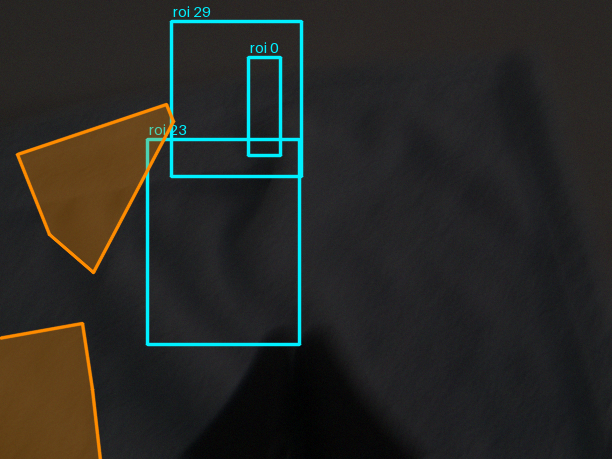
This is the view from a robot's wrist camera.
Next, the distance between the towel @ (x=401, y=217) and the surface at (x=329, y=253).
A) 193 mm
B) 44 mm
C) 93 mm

B

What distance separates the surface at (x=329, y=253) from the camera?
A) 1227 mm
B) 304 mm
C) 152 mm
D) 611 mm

B

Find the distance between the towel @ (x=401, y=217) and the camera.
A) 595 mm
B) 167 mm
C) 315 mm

C

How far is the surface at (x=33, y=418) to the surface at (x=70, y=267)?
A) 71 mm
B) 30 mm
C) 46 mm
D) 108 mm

A

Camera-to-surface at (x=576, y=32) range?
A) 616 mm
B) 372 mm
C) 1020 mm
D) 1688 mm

B

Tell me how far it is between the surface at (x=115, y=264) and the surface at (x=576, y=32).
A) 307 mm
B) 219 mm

A

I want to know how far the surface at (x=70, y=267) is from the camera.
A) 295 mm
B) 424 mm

A

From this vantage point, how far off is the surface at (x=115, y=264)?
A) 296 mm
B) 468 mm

A

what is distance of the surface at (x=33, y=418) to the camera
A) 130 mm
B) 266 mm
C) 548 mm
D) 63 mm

B

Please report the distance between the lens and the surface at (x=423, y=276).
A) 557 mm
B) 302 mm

B

